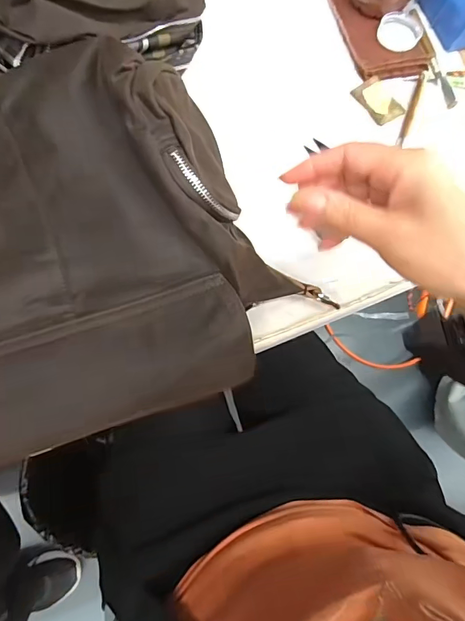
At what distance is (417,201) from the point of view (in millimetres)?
223

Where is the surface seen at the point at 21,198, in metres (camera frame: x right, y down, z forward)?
(-0.156, -0.082, 0.282)

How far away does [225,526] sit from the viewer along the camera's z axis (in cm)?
45.1

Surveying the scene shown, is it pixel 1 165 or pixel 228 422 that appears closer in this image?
pixel 1 165

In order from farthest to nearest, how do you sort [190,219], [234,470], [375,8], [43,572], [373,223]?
[43,572]
[234,470]
[375,8]
[190,219]
[373,223]

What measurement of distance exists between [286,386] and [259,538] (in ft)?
0.530

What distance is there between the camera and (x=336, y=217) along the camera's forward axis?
24.1cm

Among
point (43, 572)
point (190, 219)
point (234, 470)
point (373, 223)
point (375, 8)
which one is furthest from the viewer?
point (43, 572)

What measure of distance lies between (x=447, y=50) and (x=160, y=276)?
1.238 ft

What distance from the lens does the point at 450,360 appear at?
0.297 m

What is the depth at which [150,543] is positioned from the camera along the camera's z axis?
0.432m

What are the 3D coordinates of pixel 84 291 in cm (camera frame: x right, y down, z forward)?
(-10.6, -1.4, 28.2)

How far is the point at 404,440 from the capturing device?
51.1 cm

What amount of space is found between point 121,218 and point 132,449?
0.283 metres

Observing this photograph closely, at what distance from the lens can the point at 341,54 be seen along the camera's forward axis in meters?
0.420

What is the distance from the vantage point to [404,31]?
38.5 centimetres

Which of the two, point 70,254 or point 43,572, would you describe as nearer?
point 70,254

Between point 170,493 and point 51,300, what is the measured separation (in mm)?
278

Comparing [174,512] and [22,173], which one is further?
[174,512]

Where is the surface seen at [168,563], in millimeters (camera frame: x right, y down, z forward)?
(-66, 253, 428)

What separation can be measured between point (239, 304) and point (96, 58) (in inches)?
7.76

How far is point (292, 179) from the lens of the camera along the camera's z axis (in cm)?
26.4

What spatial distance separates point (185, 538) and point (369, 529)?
0.608 feet
